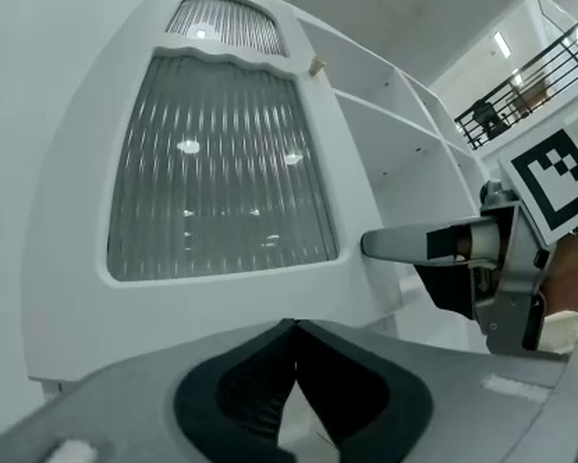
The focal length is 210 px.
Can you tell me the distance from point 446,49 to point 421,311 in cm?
528.5

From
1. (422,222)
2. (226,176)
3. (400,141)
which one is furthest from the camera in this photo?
(422,222)

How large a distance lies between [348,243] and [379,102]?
0.673 meters

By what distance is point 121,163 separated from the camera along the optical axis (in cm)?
12.7

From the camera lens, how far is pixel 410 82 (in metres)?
0.577

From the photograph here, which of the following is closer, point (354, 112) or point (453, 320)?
point (354, 112)

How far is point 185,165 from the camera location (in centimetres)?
15.3

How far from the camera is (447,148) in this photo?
451mm

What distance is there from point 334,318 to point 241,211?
0.108 meters

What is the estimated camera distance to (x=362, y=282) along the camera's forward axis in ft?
0.564

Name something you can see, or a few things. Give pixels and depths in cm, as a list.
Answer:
- door pane [220,188]: 15.9 cm

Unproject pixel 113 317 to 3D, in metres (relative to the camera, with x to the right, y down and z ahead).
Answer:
(-0.100, 0.050, 0.096)

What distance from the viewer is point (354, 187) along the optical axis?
0.664ft

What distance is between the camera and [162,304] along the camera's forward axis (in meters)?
0.111

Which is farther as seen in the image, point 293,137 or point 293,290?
point 293,137

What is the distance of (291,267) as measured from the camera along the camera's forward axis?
0.152 meters

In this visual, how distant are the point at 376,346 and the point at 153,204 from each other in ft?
0.515

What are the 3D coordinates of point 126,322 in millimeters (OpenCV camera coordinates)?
(-93, 53, 98)
